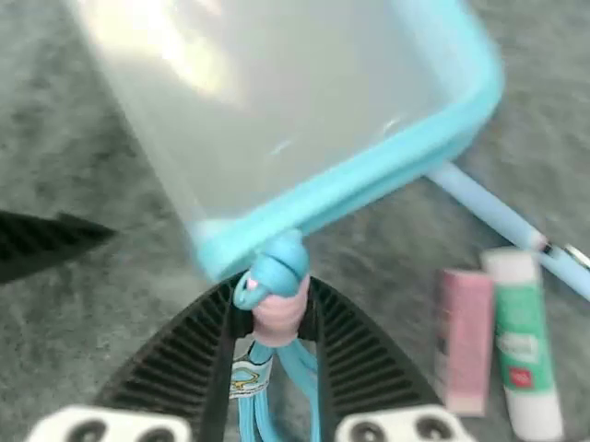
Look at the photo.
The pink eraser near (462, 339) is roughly 1.9 cm across.
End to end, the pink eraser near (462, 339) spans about 5.9 cm.
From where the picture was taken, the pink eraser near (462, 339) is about 17.0 cm away.
